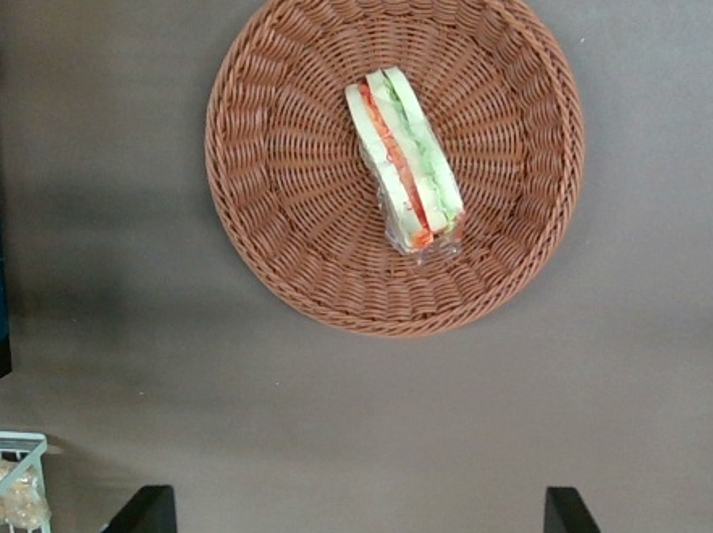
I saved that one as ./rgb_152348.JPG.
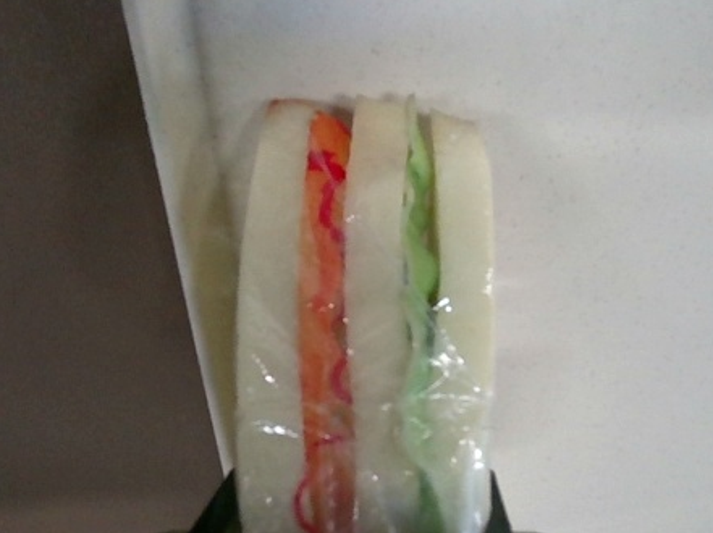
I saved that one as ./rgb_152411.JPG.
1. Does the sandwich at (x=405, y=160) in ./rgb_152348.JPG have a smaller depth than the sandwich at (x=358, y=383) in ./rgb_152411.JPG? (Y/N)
N
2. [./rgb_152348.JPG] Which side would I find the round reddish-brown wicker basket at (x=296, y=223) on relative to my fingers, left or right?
left
